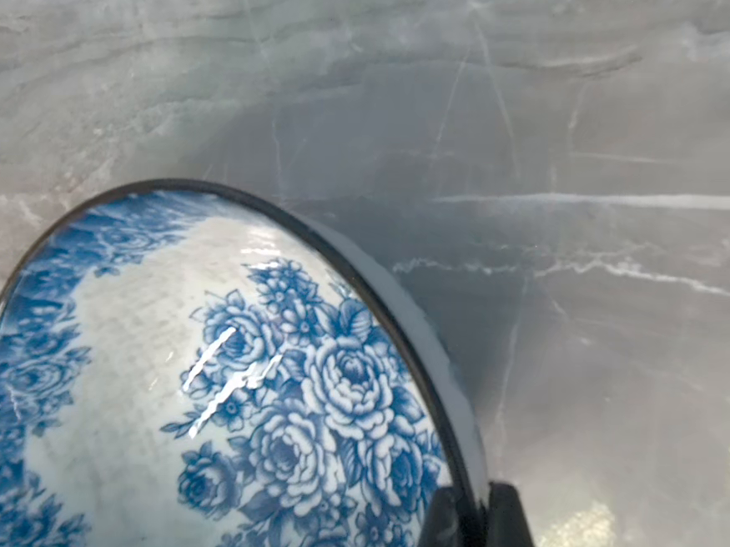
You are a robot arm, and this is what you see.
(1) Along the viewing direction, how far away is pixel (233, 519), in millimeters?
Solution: Around 159 mm
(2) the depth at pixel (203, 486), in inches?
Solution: Around 6.3 in
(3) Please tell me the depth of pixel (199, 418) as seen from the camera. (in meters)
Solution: Around 0.161 m
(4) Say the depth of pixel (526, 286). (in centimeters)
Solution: Around 14.4 cm
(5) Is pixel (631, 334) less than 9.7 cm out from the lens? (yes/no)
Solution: No
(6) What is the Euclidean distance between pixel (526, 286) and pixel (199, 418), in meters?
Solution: Around 0.089 m
